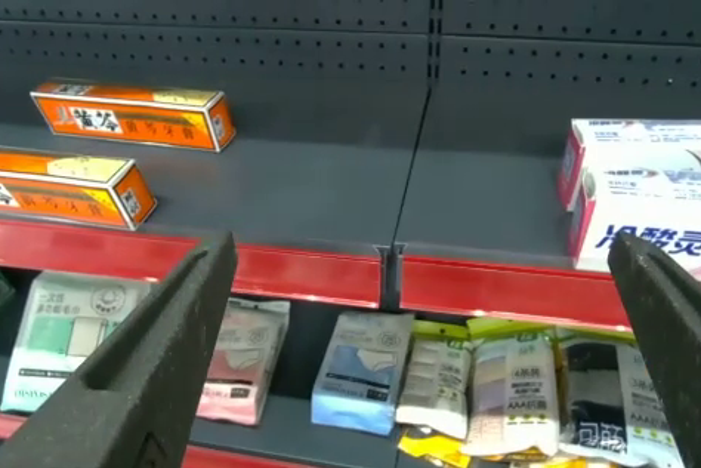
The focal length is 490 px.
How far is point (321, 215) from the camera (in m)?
0.385
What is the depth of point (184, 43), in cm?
58.0
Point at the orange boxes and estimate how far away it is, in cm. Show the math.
Location: (130, 114)
Endpoints: (130, 141), (133, 88)
Size in pixels = √((133 - 130)² + (141 - 88)²) = 53 px
Actual size ≈ 5.1 cm
Depth = focal length × actual size / size in pixels = 490 × 5.1 / 53 = 47.2 cm
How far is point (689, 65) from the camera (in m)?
0.503
